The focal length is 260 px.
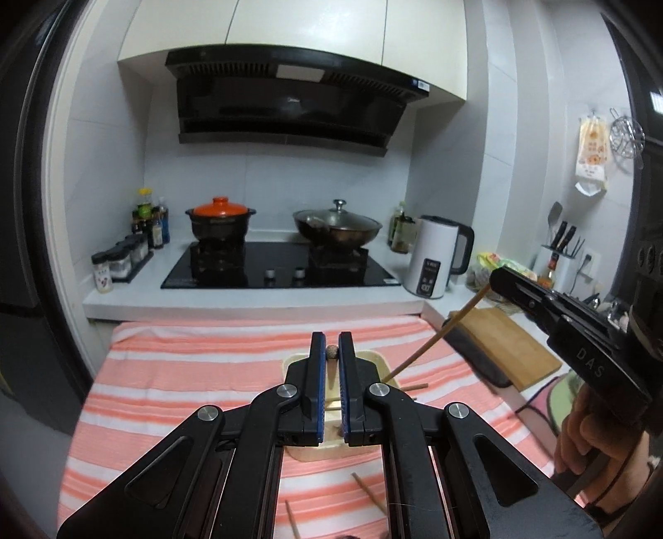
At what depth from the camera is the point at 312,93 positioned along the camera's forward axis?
75.5 centimetres

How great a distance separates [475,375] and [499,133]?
2.702 feet

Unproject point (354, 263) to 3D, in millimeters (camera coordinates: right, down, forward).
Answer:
(91, -40, 909)

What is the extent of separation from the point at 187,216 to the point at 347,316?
827 millimetres

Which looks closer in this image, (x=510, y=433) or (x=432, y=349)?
(x=510, y=433)

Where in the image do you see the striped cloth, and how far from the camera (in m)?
(174, 373), 0.417 m

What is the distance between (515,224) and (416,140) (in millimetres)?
625

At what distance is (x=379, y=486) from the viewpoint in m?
0.28

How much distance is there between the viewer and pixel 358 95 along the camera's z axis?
780 mm

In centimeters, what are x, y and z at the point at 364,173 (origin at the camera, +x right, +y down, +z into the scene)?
(16.4, -46.9, 112.6)

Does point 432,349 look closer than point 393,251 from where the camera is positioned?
Yes

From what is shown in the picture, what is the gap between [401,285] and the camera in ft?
2.70

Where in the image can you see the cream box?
(373, 360)

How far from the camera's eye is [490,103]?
2.039 ft

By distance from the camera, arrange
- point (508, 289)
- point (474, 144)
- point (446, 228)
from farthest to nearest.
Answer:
point (474, 144), point (446, 228), point (508, 289)

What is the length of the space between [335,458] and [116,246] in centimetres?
81.9

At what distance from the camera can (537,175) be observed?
64.7 cm

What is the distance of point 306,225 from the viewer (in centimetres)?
81.5

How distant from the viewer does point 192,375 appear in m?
0.43
